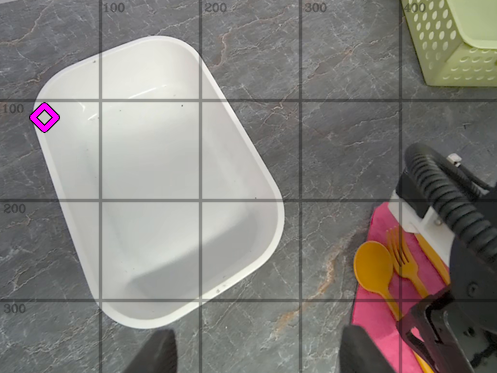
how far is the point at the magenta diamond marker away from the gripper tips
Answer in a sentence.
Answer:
From the fingertips, the distance to the point at the magenta diamond marker comes to 293 mm.
